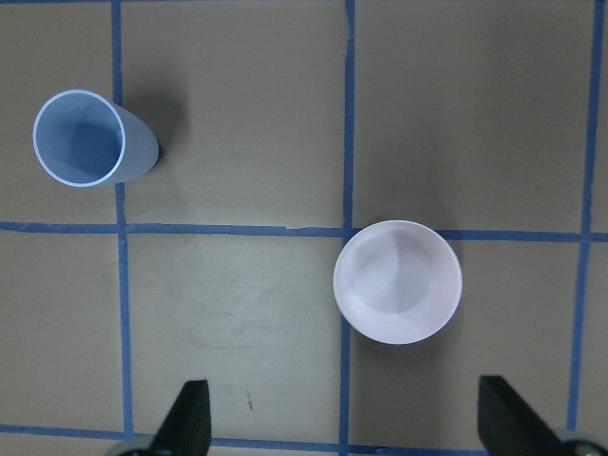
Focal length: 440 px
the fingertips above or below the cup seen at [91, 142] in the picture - below
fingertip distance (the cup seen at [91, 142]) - 38.6 centimeters
